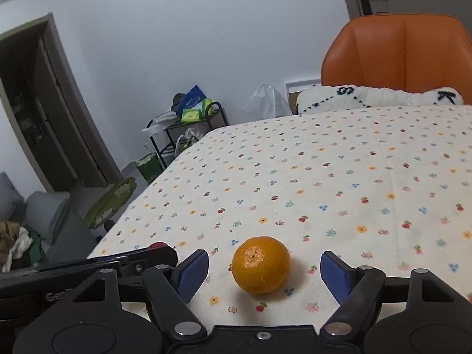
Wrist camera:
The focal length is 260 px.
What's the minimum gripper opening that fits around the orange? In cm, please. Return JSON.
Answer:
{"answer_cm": 4.0}
